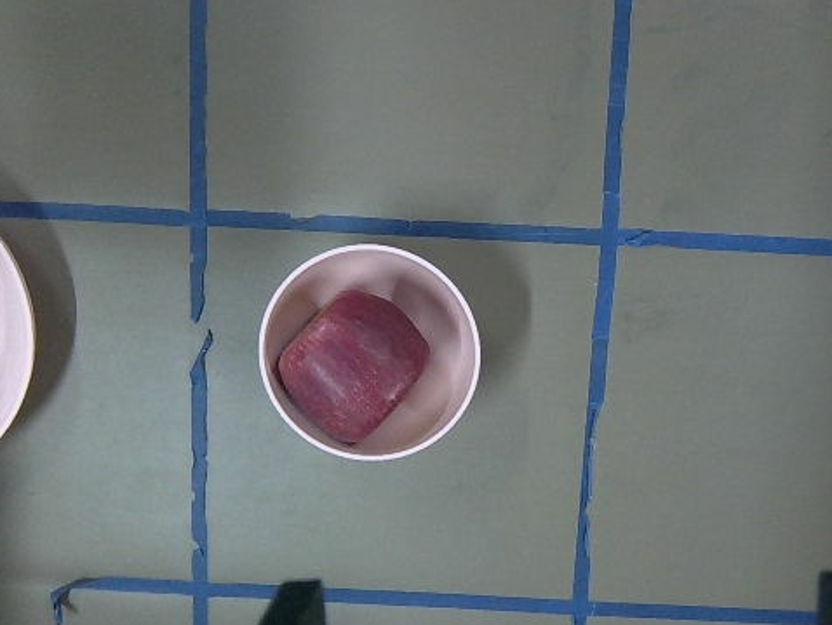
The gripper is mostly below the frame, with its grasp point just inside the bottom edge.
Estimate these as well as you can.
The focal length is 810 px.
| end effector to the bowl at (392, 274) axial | 32.4 centimeters |
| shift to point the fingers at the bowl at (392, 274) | Left by 8.2 centimeters, up by 4.2 centimeters |
